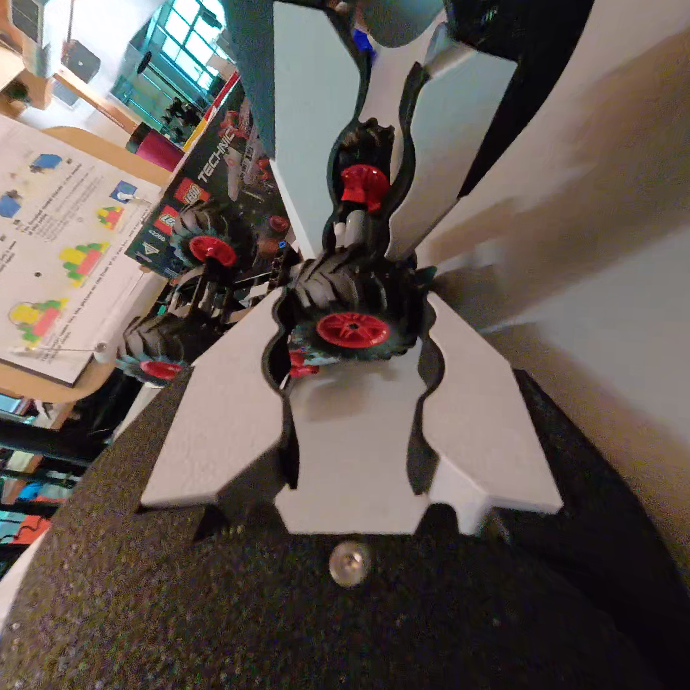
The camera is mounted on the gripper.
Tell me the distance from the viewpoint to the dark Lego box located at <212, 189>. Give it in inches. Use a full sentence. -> From the lens, the dark Lego box located at <212, 189> is about 16 inches away.
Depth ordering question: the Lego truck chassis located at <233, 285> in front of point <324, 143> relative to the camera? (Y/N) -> N
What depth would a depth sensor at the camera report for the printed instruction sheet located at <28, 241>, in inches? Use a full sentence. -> Along the camera's viewing axis, the printed instruction sheet located at <28, 241> is 17 inches out.
